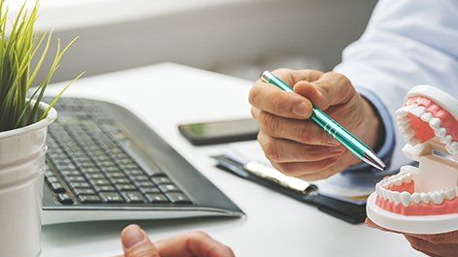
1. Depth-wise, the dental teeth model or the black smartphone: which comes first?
the dental teeth model
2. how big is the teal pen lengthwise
0.14 m
